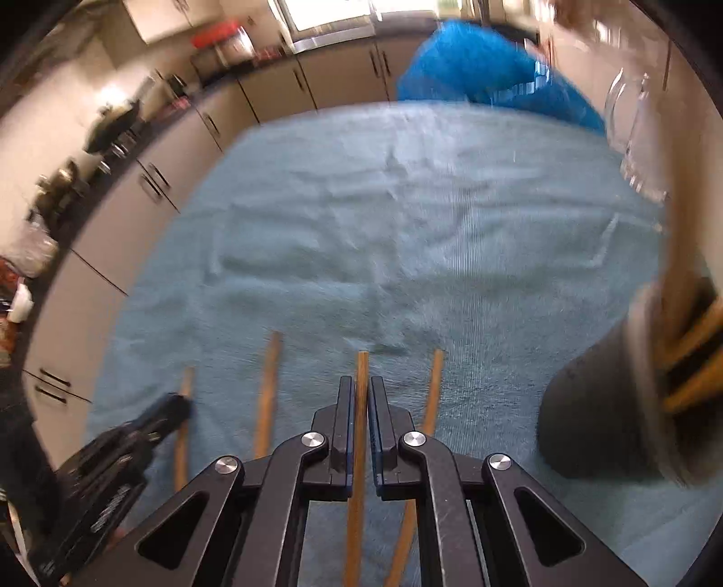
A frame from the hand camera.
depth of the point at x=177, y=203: 34.1in.
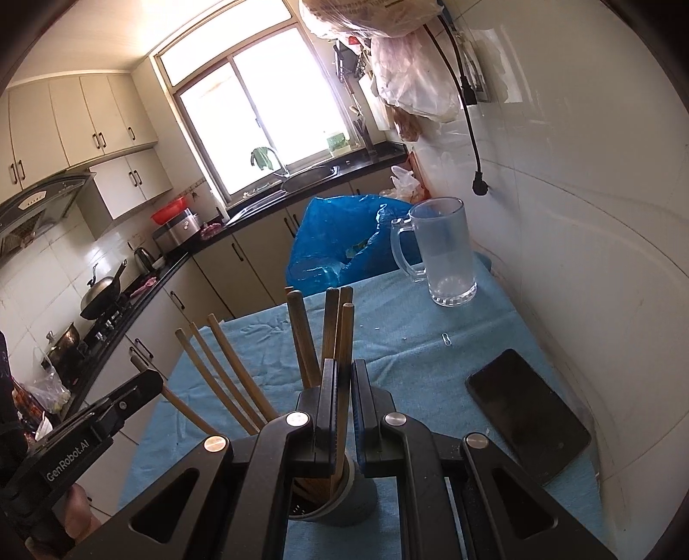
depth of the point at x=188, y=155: 63.4in.
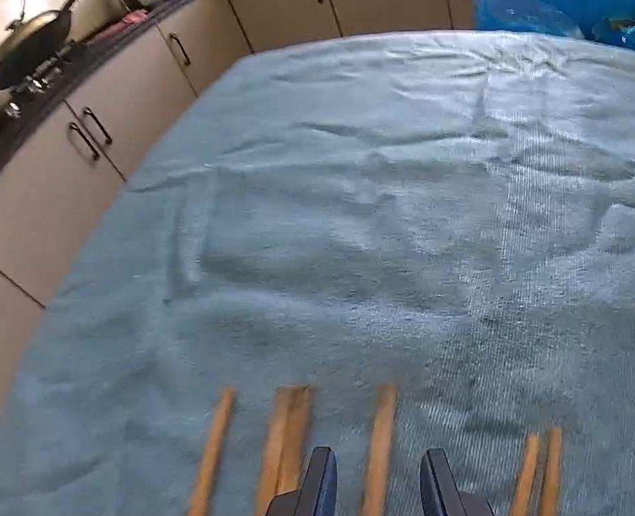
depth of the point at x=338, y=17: 48.8in.
